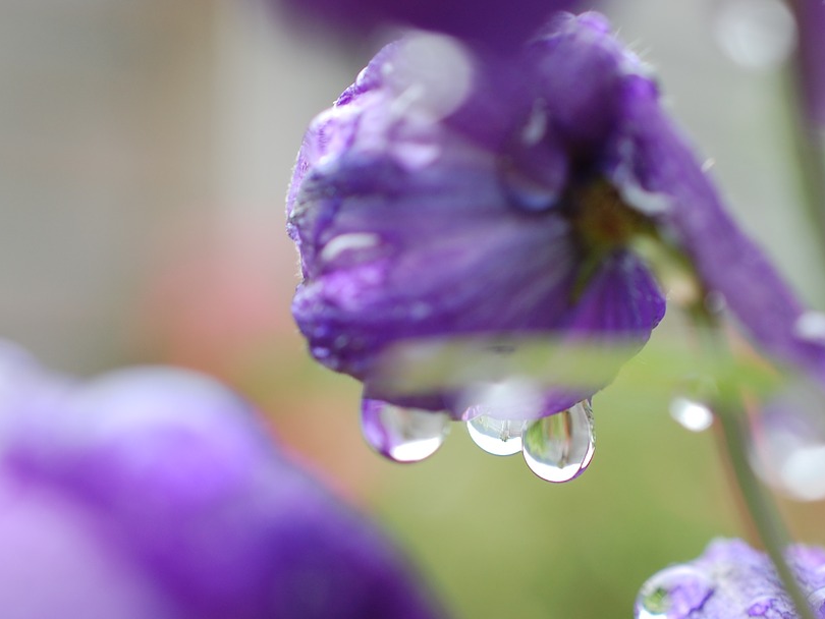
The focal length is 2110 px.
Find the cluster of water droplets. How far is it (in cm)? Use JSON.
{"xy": [488, 433], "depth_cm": 11.8}
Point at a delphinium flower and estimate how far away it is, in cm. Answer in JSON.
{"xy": [512, 237], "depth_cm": 10.4}
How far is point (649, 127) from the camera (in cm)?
10.1
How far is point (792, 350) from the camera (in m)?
0.096
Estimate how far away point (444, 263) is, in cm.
10.1
